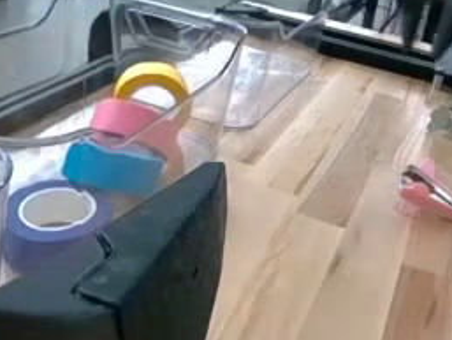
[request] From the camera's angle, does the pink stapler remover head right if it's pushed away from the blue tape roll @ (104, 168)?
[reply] yes
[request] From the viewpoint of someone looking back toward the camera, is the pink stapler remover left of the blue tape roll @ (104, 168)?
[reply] yes
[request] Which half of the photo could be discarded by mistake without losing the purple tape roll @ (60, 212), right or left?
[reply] right
